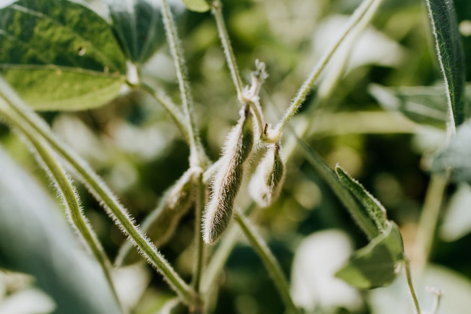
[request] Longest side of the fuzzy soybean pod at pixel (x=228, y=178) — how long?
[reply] 4.2 cm.
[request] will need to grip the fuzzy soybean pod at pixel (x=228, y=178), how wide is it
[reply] 0.8 cm.
